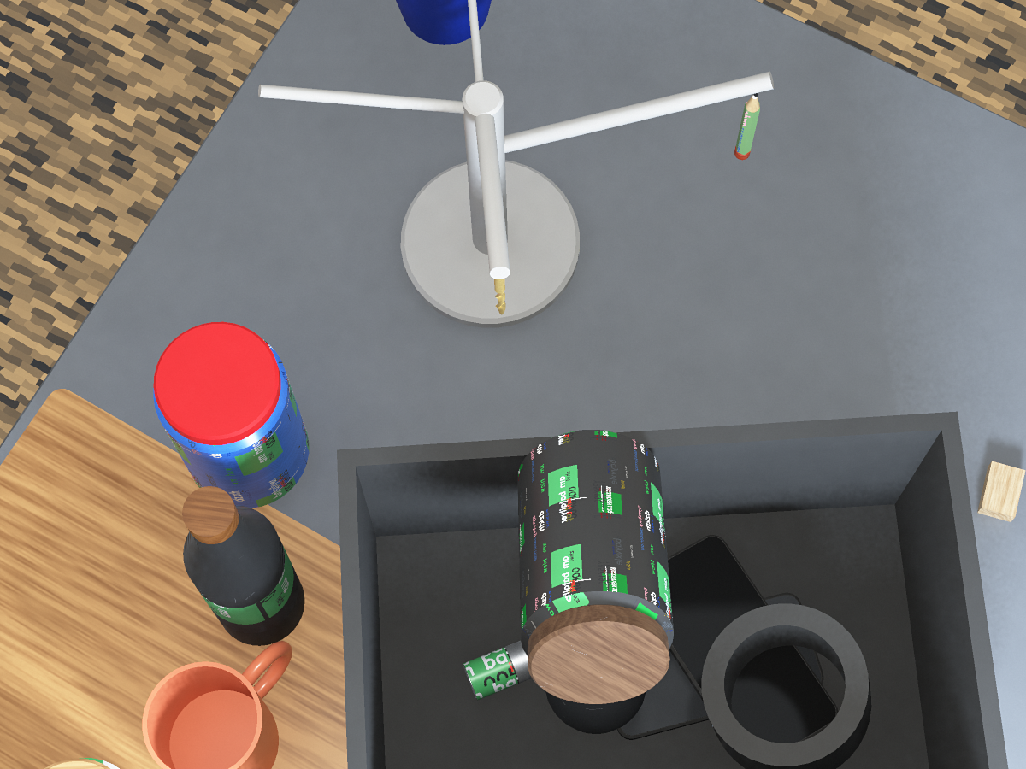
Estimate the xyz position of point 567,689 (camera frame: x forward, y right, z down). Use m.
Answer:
(1.139, 0.031, 0.175)

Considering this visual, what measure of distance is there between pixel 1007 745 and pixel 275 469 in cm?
51.9

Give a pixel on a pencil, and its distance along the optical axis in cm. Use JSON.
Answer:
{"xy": [747, 128], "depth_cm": 128.5}

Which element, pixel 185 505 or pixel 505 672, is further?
pixel 505 672

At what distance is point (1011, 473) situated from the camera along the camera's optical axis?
1364 millimetres

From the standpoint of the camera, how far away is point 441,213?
56.38 inches

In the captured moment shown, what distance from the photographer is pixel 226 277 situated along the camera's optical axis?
1.433 metres

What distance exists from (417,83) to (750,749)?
22.04 inches

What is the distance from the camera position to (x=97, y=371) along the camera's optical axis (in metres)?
1.410

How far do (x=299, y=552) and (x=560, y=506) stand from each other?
0.279 meters

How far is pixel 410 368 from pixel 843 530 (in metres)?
0.323

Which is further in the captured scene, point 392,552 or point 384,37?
point 384,37

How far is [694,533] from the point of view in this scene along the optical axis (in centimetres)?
136.3

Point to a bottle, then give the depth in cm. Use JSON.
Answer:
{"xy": [240, 568], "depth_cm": 119.1}

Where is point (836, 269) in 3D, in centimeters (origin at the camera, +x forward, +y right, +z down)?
(143.0, 23.3, -8.3)

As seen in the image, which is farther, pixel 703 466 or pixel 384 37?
pixel 384 37

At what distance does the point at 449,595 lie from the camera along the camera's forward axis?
1350mm

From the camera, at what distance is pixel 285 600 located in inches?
50.35

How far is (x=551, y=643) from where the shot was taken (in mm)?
1106
